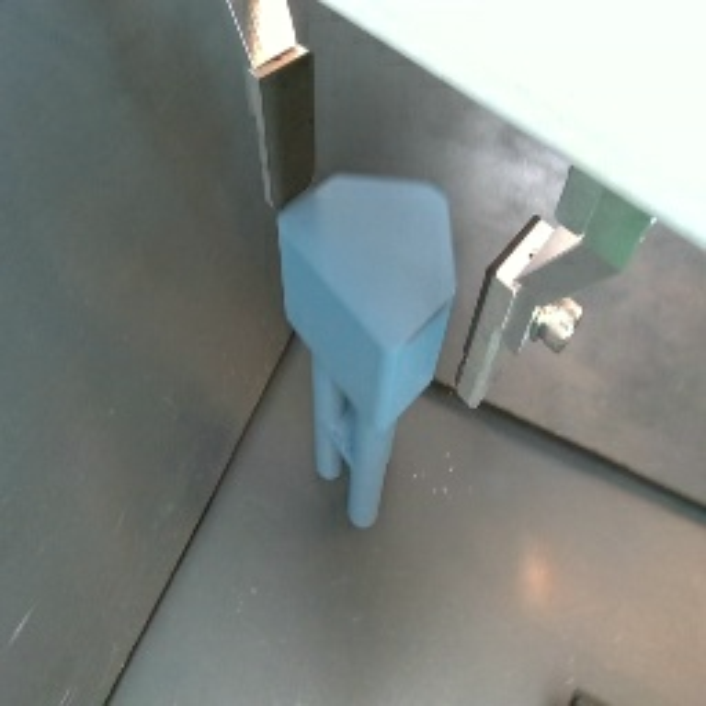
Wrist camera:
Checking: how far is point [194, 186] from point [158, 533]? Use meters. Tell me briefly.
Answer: 0.16 meters
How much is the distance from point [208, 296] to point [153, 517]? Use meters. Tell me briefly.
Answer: Somewhere around 0.10 meters.
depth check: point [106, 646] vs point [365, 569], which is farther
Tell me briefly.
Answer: Point [365, 569] lies farther out.
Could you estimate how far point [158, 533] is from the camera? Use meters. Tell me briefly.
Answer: Roughly 0.24 meters from the viewpoint.
